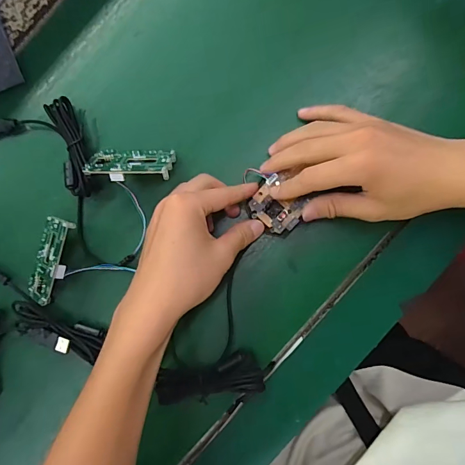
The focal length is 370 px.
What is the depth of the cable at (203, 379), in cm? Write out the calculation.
Opposite edges: (155, 385), (262, 370)
Actual span ≈ 10.0 cm
Span in pixels = √((262 - 155)² + (385 - 370)²) = 108 px
Depth = focal length × actual span / span in pixels = 370 × 10.0 / 108 = 34.3 cm
